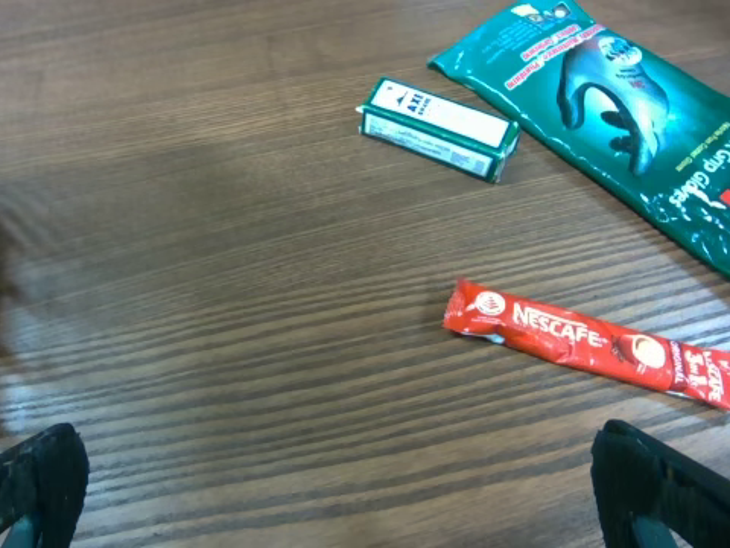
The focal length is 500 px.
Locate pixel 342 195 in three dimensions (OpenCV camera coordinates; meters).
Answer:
(-0.014, -0.048, 0.301)

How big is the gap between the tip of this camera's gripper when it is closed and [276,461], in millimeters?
144

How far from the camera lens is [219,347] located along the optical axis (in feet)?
0.82

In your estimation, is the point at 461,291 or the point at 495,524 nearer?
the point at 495,524

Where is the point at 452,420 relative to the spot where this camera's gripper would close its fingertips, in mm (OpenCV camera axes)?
(47, 37, 144)

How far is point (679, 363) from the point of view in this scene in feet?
0.83

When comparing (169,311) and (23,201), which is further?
(23,201)

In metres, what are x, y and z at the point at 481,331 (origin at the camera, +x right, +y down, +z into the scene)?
(0.058, 0.029, 0.252)

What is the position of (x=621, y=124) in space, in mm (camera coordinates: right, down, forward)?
(167, -98, 328)

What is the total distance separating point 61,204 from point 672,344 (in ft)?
1.14

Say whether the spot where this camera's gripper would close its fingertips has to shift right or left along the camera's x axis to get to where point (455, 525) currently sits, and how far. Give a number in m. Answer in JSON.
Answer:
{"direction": "right", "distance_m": 0.045}

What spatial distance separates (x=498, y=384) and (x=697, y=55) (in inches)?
12.86

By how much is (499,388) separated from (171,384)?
0.533 feet

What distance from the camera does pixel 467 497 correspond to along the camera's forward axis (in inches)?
8.78

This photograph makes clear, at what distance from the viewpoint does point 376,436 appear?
233mm

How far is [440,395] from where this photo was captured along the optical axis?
24.5cm

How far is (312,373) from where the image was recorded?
24.6 centimetres

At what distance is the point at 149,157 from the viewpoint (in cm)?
30.7

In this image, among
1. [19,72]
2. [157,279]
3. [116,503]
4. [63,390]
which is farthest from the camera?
[19,72]

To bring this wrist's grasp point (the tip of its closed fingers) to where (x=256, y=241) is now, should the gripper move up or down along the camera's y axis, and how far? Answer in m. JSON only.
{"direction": "up", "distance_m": 0.053}

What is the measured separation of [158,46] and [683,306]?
38.8cm

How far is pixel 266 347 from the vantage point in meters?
0.25

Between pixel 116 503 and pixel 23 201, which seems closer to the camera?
pixel 116 503

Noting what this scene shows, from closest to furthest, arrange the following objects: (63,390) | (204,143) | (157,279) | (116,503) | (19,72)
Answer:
(116,503)
(63,390)
(157,279)
(204,143)
(19,72)

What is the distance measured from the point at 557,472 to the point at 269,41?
0.34 meters

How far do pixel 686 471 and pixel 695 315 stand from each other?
24.2 centimetres

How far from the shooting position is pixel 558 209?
306mm
